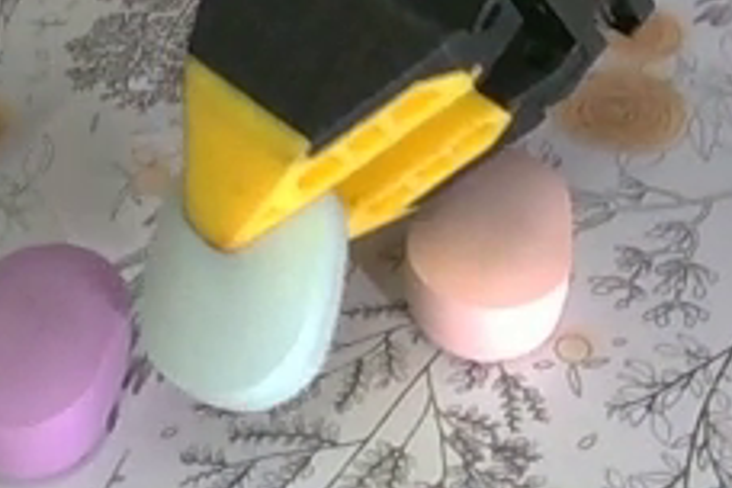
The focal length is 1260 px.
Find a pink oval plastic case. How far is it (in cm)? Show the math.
Position in the image: (492, 261)
Edges: (406, 253), (573, 253)
Size in pixels = 573 - 406 = 167 px
Actual size ~ 4.0 cm
Depth = focal length * actual size / size in pixels = 1260 * 4.0 / 167 = 30.2 cm
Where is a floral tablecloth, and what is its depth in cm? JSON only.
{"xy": [707, 486], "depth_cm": 28.1}
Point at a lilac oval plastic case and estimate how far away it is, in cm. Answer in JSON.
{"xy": [33, 357], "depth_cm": 28.9}
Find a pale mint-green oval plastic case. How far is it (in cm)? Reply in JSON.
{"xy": [242, 316], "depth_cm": 26.5}
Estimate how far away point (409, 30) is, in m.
0.23
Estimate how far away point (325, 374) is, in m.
0.31
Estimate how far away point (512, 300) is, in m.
0.29
